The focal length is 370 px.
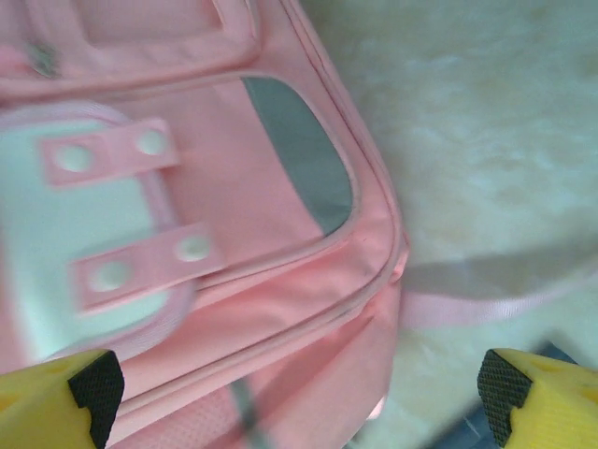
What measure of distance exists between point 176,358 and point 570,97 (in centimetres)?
26.8

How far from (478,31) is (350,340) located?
224 millimetres

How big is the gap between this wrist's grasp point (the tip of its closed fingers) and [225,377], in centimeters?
7.5

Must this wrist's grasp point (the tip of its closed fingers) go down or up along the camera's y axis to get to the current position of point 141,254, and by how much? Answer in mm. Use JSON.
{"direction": "up", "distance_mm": 25}

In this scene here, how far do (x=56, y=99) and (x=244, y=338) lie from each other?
0.14m

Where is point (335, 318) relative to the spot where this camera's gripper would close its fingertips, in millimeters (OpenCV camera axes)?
(17, 7, 81)

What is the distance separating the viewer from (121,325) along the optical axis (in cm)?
13.6

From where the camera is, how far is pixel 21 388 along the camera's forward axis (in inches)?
2.80

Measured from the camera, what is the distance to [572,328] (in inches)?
8.30

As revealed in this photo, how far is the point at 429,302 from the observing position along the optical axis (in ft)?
0.78

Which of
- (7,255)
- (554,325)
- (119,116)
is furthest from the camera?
(554,325)

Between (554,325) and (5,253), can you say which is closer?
(5,253)

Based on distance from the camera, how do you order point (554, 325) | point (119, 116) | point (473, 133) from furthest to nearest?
point (473, 133) > point (554, 325) > point (119, 116)

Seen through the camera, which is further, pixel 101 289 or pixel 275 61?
pixel 275 61

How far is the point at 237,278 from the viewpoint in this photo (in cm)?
15.8

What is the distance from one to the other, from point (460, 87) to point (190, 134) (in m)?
0.18

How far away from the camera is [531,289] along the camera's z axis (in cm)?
22.0

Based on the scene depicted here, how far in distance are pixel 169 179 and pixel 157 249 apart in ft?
0.13

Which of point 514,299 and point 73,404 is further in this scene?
point 514,299

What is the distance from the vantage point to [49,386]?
71mm

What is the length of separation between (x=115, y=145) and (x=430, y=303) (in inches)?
7.97

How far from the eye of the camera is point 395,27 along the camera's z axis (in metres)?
0.27

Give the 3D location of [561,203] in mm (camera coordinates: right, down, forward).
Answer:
(159, -15, 221)

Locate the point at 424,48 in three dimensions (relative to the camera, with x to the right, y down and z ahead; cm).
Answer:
(9.0, -12.9, 26.1)

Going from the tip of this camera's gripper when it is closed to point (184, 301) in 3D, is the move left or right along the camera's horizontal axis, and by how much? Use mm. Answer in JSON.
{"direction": "left", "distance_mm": 46}

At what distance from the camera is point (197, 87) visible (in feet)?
0.64

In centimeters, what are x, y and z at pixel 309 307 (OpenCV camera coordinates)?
(0.5, 3.6, 17.0)
